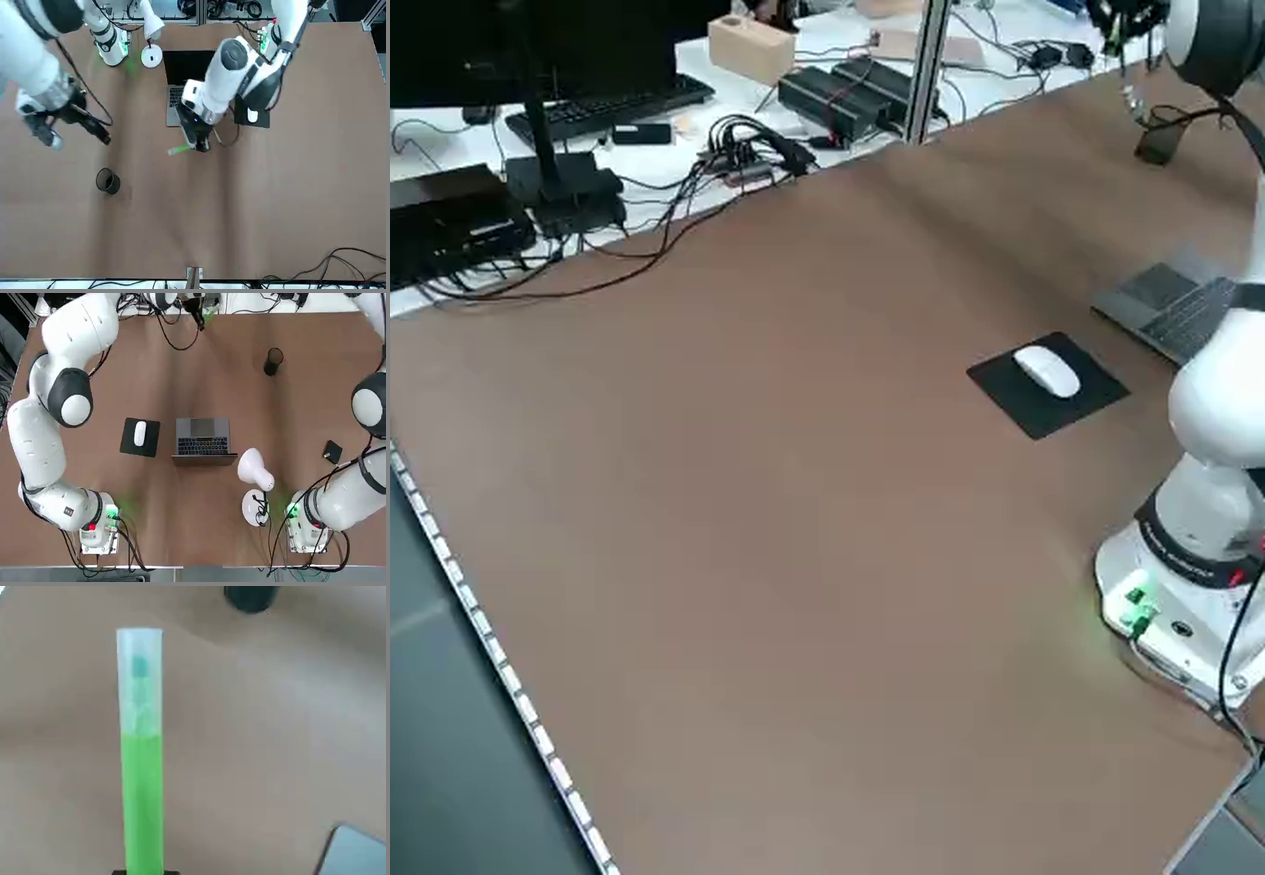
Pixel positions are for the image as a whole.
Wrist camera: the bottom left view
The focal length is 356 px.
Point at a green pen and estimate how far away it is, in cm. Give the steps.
Position in the image: (141, 784)
Endpoints: (122, 789), (162, 788)
Size in pixels = sqrt((162 - 122)^2 + (789 - 788)^2) = 40 px
Physical size ≈ 1.5 cm
Distance = focal length * physical size / size in pixels = 356 * 1.5 / 40 = 13.3 cm
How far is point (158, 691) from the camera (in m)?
0.117
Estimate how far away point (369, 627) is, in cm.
54.5
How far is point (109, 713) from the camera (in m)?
0.514
